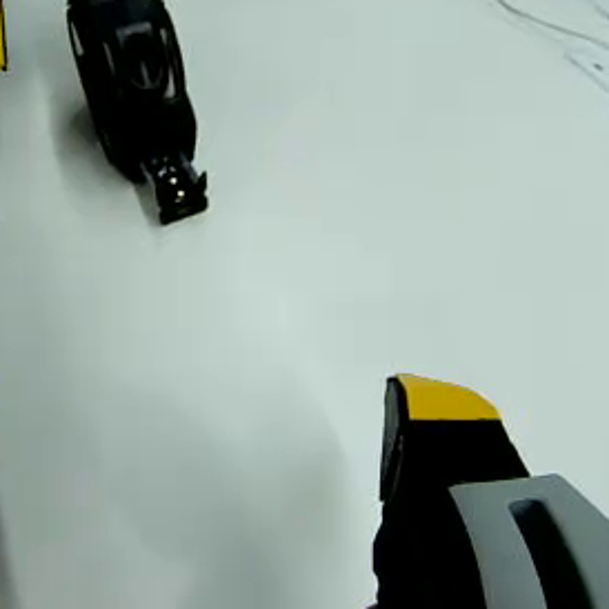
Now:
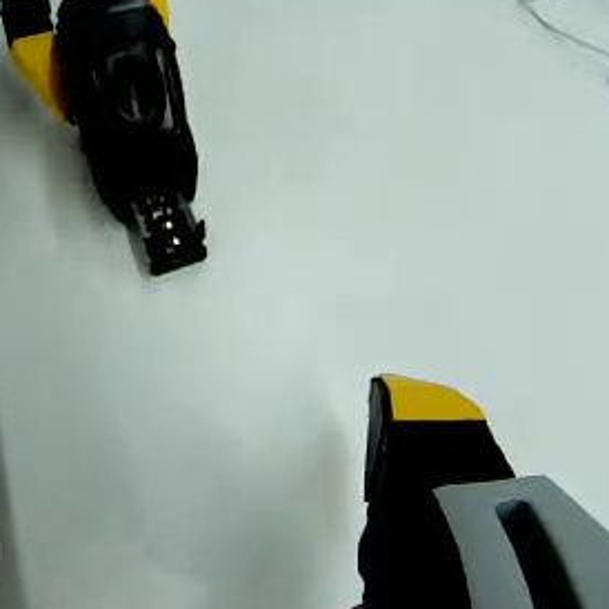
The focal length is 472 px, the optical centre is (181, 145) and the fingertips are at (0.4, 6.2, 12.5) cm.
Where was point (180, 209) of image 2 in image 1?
[183, 167]
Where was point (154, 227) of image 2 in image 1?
[161, 182]
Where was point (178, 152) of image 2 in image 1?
[180, 118]
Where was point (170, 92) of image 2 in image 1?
[172, 65]
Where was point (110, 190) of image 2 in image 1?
[118, 153]
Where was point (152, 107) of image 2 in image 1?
[157, 77]
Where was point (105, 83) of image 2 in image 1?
[117, 55]
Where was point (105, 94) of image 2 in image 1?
[116, 65]
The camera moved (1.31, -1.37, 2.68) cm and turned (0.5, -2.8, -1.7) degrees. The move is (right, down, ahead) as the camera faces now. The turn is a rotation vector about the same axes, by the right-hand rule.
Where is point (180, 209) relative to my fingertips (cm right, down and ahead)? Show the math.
Same point in image 1: (183, 167)
Lens distortion: small
Corrected for the turn = (183, 167) rotated by (-0.5, 2.8, 1.7) degrees = (205, 172)
Shift in y = 172 - 209 = -37 px
Pixels from centre = 172 - 145 = 27 px
Depth = (focal length × move down - pixels from centre × move ahead) / shift = (472 × (-1.37) - 27 × 2.68) / (-37) = (-646.64 - 72.36) / (-37) = -719 / (-37) = 19.4 cm
Right of the camera = (x - centre x) × depth / focal length = (180 - 181) × 19.4 / 472 = 0.0 cm
Down from the camera = (y - centre y) × depth / focal length = (209 - 145) × 19.4 / 472 = 2.6 cm
Offset = (right, down, depth) - fingertips = (0.0, 2.6, 19.4) - (0.4, 6.2, 12.5) = (-0.4, -3.6, 6.9) cm
Between the fingers? no
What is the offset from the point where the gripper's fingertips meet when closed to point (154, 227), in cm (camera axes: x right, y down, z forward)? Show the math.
Same point in image 1: (161, 182)
Lens distortion: small
Corrected for the turn = (161, 182) rotated by (-0.5, 2.8, 1.7) degrees = (183, 186)
Shift in y = 186 - 227 = -41 px
Pixels from centre = 186 - 145 = 41 px
Depth = (focal length × move down - pixels from centre × move ahead) / shift = (472 × (-1.37) - 41 × 2.68) / (-41) = (-646.64 - 109.88) / (-41) = -756.52 / (-41) = 18.5 cm
Right of the camera = (x - centre x) × depth / focal length = (154 - 181) × 18.5 / 472 = -1.1 cm
Down from the camera = (y - centre y) × depth / focal length = (227 - 145) × 18.5 / 472 = 3.2 cm
Offset = (right, down, depth) - fingertips = (-1.1, 3.2, 18.5) - (0.4, 6.2, 12.5) = (-1.5, -3.0, 6.0) cm
Between the fingers? no
